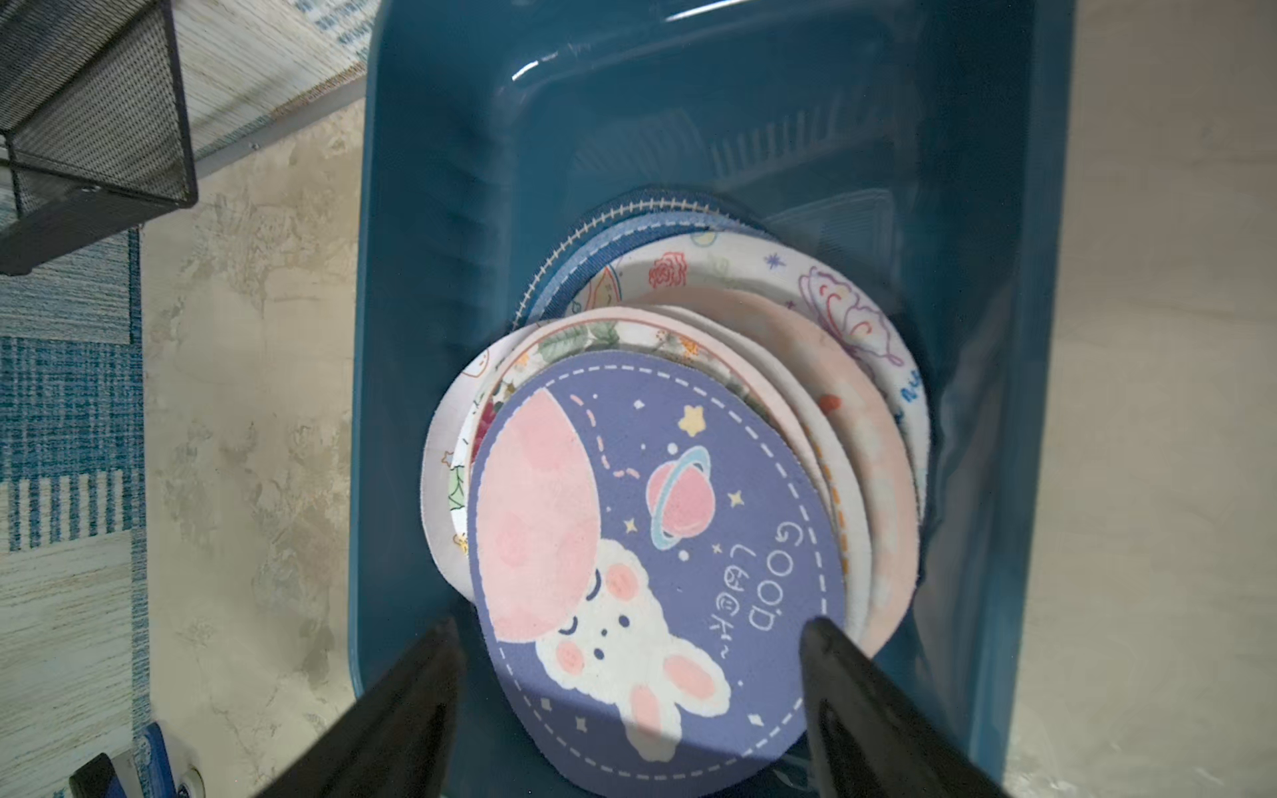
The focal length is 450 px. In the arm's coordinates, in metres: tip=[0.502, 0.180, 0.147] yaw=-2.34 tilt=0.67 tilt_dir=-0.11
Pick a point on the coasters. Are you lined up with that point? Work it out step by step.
Coasters: pixel (657, 540)
Going straight down, the gripper lands at: (730, 551)
Offset right in the image: about -0.029 m
Offset up in the image: about 0.001 m
Image right, in the arm's axes = (cos(yaw), sin(yaw)) = (cos(-2.34), sin(-2.34)) = (-0.696, -0.718)
Image up, in the arm's axes = (-sin(yaw), cos(yaw)) = (0.718, -0.696)
Move = offset right * image right + offset up * image up = -0.029 * (-0.696, -0.718) + 0.001 * (0.718, -0.696) = (0.021, 0.020) m
Target = tip + move = (0.502, 0.180) + (0.021, 0.020) = (0.523, 0.200) m
Length of the move = sqrt(0.021^2 + 0.020^2) = 0.029 m
Lined up (within 0.02 m)? 0.029 >= 0.02, so no
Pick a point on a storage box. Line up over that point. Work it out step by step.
Storage box: pixel (428, 207)
Going straight down, the gripper lands at: (730, 551)
Offset right in the image: about -0.154 m
Offset up in the image: about 0.149 m
Image right, in the arm's axes = (cos(yaw), sin(yaw)) = (cos(-2.34), sin(-2.34)) = (-0.696, -0.718)
Image up, in the arm's axes = (-sin(yaw), cos(yaw)) = (0.718, -0.696)
Move = offset right * image right + offset up * image up = -0.154 * (-0.696, -0.718) + 0.149 * (0.718, -0.696) = (0.214, 0.007) m
Target = tip + move = (0.502, 0.180) + (0.214, 0.007) = (0.716, 0.187) m
Length of the move = sqrt(0.214^2 + 0.007^2) = 0.214 m
Already lined up (within 0.02 m)? 0.214 >= 0.02, so no
